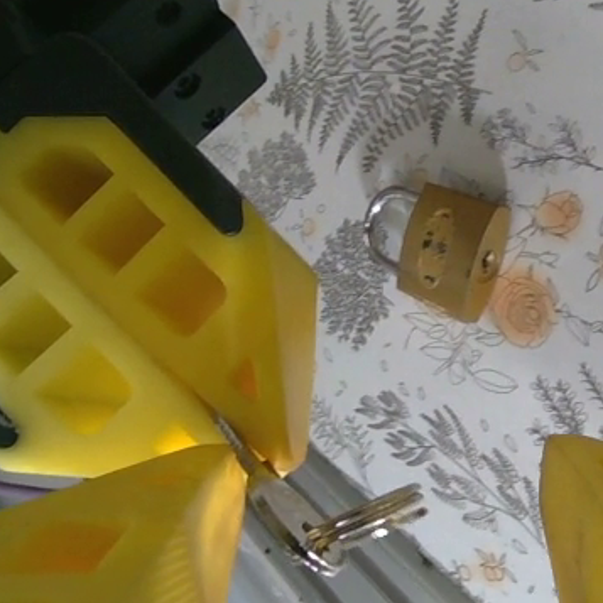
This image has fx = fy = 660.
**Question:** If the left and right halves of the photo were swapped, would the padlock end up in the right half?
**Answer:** no

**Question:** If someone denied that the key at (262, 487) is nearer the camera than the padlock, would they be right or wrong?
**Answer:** wrong

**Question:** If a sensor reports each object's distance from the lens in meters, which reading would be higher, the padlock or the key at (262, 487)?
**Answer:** the padlock

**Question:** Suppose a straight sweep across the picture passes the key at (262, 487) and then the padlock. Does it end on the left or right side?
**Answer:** right

